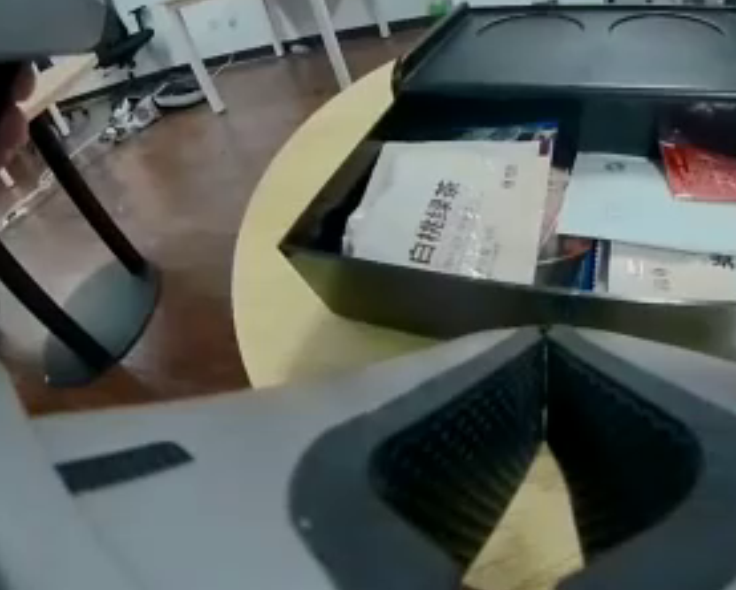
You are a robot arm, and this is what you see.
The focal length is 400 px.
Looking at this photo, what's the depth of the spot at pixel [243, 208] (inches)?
I'd estimate 65.9 inches.
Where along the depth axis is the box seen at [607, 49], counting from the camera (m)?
About 0.173 meters from the camera.
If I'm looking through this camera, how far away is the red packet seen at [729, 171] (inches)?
Approximately 5.4 inches.
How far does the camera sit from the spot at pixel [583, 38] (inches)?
Roughly 7.4 inches.
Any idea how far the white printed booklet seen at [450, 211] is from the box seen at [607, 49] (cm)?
About 14.3 centimeters, straight-line.
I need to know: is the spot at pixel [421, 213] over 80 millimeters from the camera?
Yes
